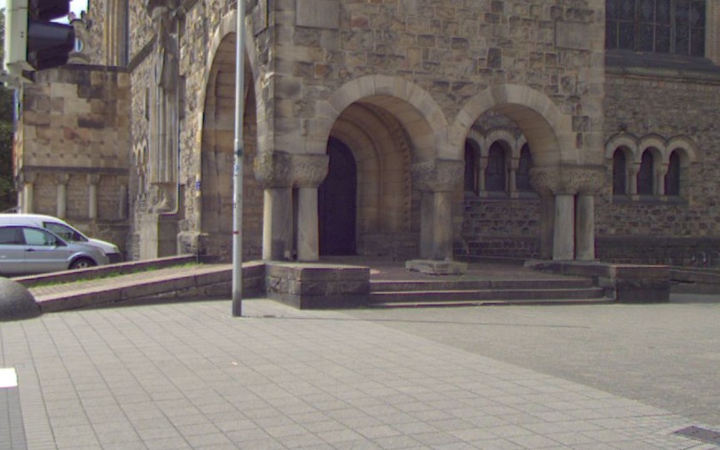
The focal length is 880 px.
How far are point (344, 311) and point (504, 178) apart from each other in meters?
13.7

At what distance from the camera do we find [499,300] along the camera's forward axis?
15183 mm

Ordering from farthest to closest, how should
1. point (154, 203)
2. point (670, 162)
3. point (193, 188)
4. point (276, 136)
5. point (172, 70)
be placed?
point (670, 162) > point (154, 203) > point (172, 70) > point (193, 188) > point (276, 136)

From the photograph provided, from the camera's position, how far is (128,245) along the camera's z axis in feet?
97.1

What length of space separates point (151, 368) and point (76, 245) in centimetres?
1444

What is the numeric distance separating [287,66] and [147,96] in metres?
9.53

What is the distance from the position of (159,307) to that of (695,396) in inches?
324

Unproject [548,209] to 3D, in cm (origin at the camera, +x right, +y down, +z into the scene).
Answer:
(378, -30, 1850)

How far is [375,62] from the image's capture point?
16120 mm

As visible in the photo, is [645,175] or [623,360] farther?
[645,175]

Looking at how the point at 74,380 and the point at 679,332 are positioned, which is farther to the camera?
the point at 679,332

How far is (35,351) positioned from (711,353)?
7.55 m

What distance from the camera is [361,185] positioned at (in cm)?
2291

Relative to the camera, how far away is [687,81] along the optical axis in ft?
92.7

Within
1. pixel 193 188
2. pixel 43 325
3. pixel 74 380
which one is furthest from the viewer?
pixel 193 188

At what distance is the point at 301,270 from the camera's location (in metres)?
13.8

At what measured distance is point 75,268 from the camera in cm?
1911

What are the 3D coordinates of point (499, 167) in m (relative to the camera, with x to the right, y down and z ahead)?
(3.94, -1.59, 26.02)

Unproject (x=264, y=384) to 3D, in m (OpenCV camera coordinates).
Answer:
(-0.87, 1.39, 7.86)

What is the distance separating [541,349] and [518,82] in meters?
8.30

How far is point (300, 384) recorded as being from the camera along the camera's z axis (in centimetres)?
789

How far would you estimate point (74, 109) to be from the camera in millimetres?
28968
